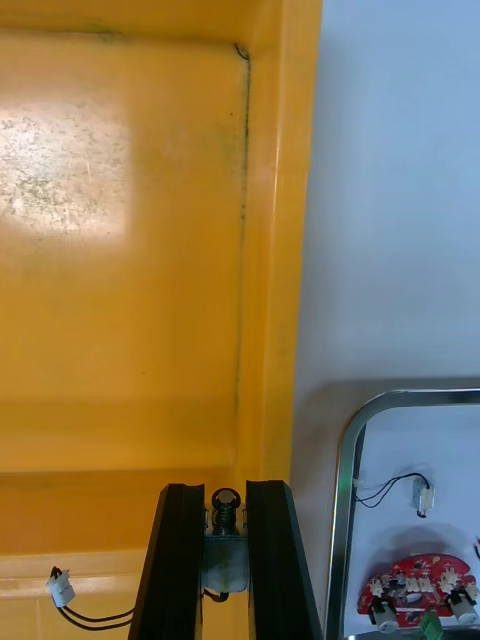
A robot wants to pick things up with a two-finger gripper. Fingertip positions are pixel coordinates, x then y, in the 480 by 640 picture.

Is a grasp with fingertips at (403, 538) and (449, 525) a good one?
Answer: No

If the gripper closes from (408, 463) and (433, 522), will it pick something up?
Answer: No

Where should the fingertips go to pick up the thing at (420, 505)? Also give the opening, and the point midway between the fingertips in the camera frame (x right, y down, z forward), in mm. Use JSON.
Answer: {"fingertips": [[399, 498], [441, 490]], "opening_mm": 33, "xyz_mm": [144, 140, 295]}

